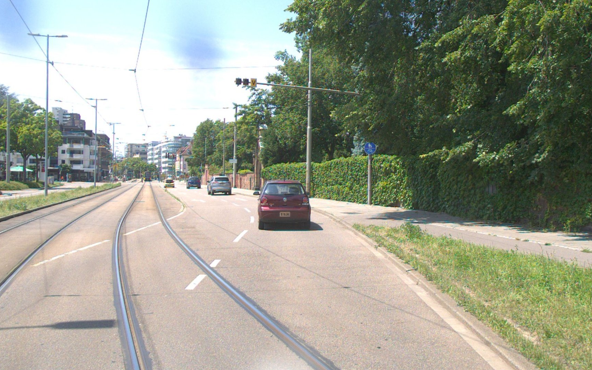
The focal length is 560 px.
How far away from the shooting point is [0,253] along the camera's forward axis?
1174cm

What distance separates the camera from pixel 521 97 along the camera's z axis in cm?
1563

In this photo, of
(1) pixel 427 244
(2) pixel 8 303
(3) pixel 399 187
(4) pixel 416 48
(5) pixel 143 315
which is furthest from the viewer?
(3) pixel 399 187

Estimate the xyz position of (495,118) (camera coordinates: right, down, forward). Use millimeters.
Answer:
(5874, -1857, 16292)

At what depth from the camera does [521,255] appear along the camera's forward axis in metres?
10.2

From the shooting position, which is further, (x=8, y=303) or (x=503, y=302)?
(x=8, y=303)

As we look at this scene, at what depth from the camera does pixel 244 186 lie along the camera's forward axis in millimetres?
68758

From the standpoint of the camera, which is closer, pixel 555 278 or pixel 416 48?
pixel 555 278

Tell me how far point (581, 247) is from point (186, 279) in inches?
330

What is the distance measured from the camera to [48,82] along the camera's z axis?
35.9 metres

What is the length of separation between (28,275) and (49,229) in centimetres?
861

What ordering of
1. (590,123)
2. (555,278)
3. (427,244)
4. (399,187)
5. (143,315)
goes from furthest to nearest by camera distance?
1. (399,187)
2. (590,123)
3. (427,244)
4. (555,278)
5. (143,315)

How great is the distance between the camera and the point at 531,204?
1686cm

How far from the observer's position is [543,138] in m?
13.6

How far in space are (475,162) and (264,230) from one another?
7.51 m

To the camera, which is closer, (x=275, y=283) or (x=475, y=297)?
(x=475, y=297)

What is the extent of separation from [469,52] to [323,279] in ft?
30.3

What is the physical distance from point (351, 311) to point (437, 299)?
1361 mm

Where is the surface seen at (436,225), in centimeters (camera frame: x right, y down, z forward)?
(444, 121, 1756)

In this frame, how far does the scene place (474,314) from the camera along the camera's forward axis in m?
6.20

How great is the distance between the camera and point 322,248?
12.7 m

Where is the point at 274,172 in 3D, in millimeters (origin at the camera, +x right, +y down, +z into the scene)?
(-1985, -1076, 50594)

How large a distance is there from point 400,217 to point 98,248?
11462 millimetres
